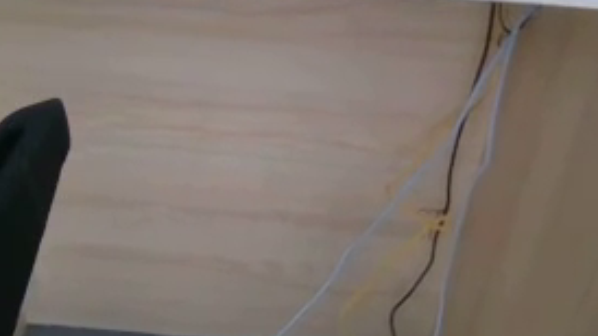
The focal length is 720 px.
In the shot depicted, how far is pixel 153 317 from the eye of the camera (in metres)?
1.227

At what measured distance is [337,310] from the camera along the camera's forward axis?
117.3 cm

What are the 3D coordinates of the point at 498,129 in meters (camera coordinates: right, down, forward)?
(0.246, -0.047, 0.896)

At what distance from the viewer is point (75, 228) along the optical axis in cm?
110.6

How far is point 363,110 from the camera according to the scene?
932mm

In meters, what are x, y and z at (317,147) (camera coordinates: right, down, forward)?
(0.022, -0.027, 0.973)

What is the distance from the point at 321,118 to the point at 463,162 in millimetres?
197

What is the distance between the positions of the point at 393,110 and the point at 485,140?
125 millimetres

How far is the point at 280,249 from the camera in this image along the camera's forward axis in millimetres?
1104

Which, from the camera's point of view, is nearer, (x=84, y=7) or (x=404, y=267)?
(x=84, y=7)

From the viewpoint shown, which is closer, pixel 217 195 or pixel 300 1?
pixel 300 1

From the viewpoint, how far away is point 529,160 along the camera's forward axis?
2.578ft

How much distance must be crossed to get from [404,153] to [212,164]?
267 mm

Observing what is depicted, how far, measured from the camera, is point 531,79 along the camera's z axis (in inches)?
31.10

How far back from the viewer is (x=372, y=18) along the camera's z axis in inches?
33.40

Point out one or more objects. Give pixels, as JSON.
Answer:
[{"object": "hanging cables", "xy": [433, 254]}]

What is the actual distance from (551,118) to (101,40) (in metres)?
0.542

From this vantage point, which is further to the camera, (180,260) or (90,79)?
(180,260)
